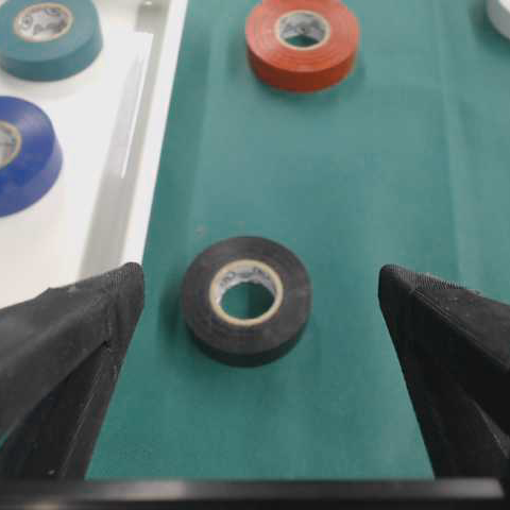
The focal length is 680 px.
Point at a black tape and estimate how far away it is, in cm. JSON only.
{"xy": [237, 342], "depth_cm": 32.5}
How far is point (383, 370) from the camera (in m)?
0.336
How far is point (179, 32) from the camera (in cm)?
40.5
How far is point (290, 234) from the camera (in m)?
0.377
